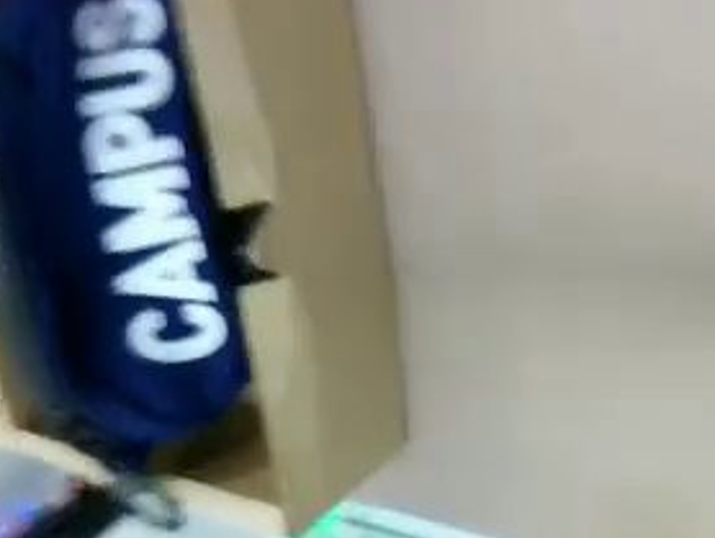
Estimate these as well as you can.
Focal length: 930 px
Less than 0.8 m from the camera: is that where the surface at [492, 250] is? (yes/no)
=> yes
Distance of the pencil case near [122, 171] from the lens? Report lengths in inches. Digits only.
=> 14.8
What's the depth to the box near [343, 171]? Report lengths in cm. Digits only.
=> 34.5
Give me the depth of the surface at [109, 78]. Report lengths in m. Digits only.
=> 0.364
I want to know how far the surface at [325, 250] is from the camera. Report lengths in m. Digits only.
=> 0.339
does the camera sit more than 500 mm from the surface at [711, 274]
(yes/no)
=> no
